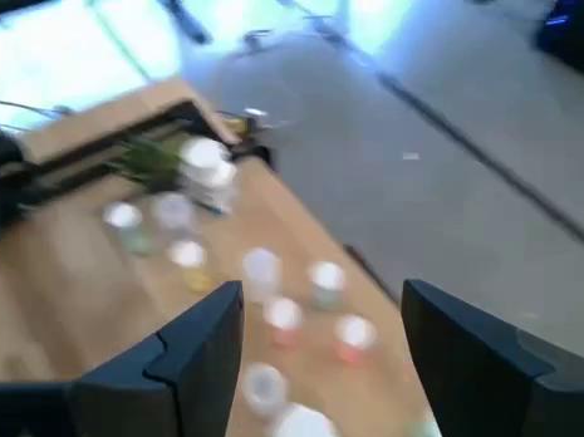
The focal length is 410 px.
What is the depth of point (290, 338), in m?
0.389
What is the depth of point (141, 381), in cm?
5.8
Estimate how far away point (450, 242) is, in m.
1.637
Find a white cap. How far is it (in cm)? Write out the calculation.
Location: (325, 271)
Edges: (310, 275), (343, 275)
Size in pixels = 343 - 310 = 33 px
Actual size ≈ 2.9 cm
Distance from the camera = focal length * actual size / size in pixels = 410 * 2.9 / 33 = 36.0 cm
